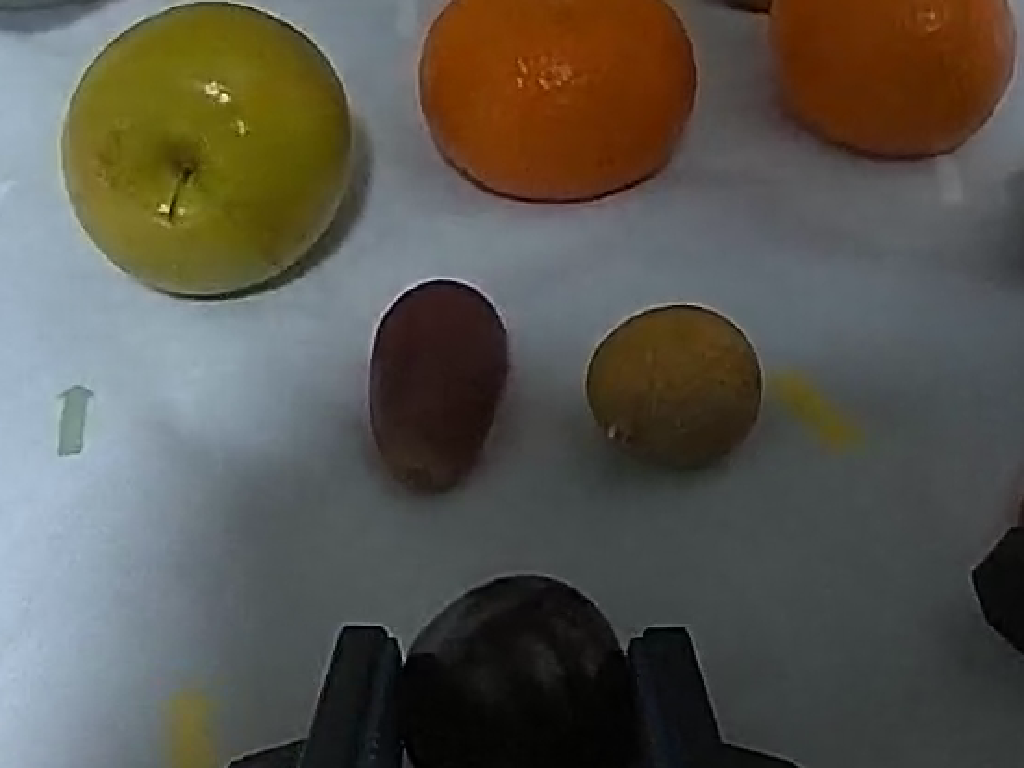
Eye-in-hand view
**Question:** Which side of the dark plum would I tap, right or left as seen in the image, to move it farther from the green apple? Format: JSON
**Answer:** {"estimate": "left"}

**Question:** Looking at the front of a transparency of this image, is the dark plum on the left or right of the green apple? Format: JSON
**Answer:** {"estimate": "right"}

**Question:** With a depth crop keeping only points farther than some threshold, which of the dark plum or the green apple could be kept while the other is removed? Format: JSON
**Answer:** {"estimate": "the green apple"}

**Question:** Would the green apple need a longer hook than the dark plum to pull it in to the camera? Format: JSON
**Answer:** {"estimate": "yes"}

